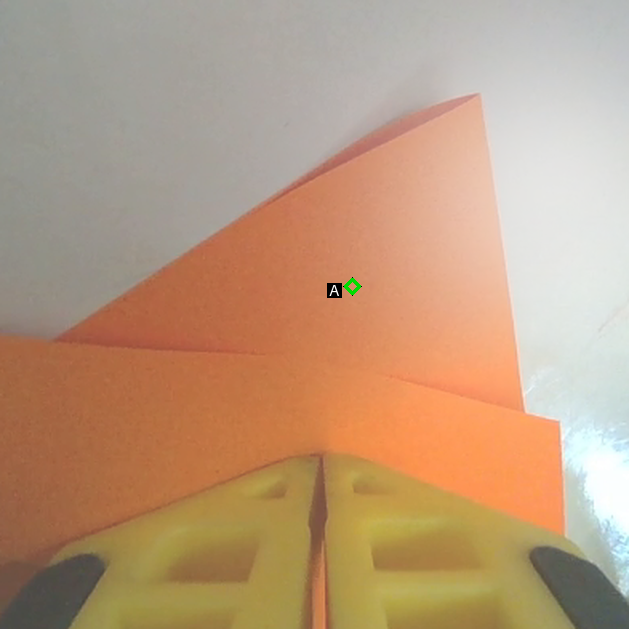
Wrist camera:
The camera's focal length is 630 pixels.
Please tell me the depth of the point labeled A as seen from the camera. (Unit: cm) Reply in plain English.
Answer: The range from the camera to the point labeled A is 8.3 cm.
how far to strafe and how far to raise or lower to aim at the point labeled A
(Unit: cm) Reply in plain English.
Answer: For a straight-on approach to the point labeled A, shift the end effector 0.5 cm right and 3.2 cm up.
